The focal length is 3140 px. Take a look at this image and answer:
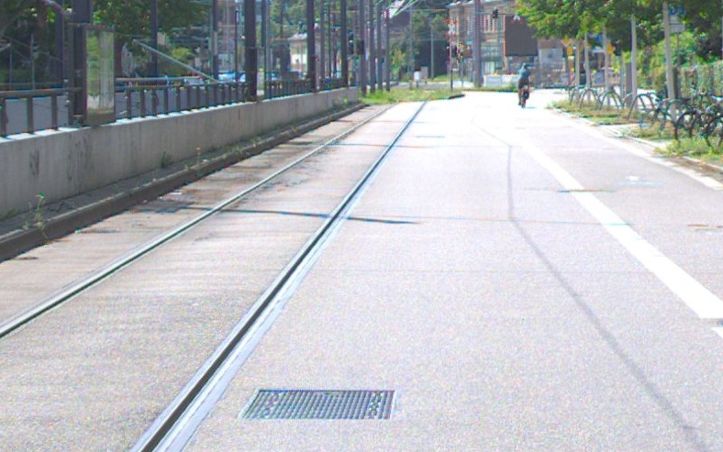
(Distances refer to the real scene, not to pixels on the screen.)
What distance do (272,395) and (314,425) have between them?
1.29 m

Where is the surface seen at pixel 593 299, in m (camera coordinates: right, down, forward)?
(1.55, 0.49, 21.02)

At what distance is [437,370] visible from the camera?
15992mm

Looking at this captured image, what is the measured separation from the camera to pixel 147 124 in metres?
40.0

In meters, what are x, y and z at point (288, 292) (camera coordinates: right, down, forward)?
(-0.50, 0.45, 21.56)

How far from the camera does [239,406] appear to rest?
14236 mm

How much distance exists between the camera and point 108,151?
1412 inches

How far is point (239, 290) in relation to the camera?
21.7m

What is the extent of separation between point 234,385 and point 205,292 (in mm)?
5986

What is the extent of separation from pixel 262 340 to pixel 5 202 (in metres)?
10.6

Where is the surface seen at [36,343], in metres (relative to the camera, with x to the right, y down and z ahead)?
(-1.83, 0.66, 17.81)

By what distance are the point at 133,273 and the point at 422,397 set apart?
30.6 ft

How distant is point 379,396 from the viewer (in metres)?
14.9

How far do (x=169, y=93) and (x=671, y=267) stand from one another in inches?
822

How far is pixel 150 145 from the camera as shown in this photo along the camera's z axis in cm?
4020

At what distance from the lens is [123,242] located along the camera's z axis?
2829 centimetres

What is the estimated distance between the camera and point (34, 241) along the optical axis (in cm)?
2622
